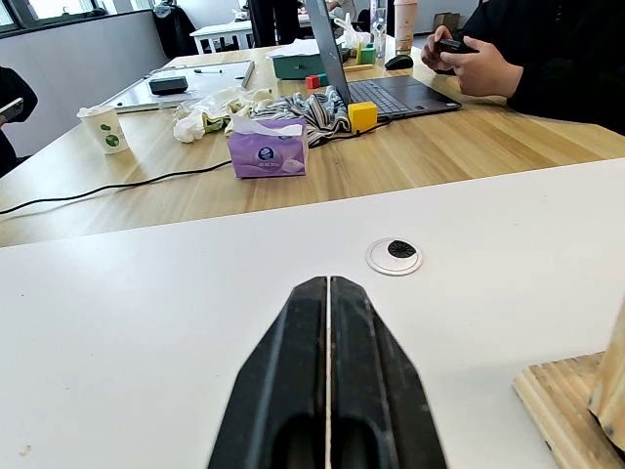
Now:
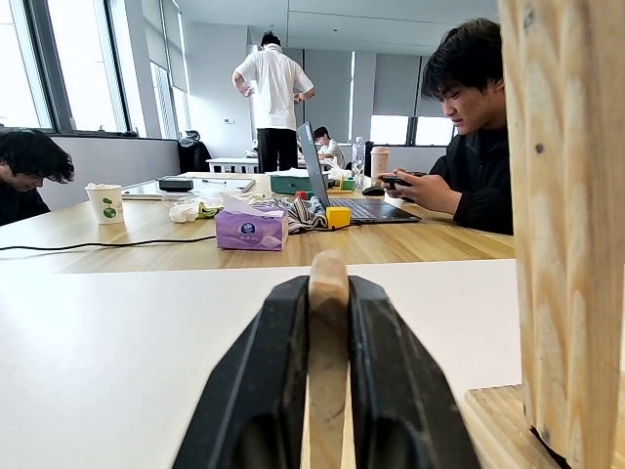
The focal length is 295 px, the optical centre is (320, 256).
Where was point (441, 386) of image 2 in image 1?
on the gripper
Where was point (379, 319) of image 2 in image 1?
on the gripper
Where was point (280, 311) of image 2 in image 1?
on the gripper
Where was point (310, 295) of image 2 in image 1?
on the gripper
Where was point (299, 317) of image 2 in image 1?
on the gripper
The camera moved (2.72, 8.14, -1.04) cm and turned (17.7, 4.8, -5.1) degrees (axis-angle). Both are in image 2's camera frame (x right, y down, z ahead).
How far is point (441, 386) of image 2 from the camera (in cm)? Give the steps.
Match in image 1: it moves with the camera, so can't triangulate
Depth ~ 5.8 cm
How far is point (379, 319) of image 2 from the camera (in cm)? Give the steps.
Match in image 1: it moves with the camera, so can't triangulate
Depth ~ 6.8 cm
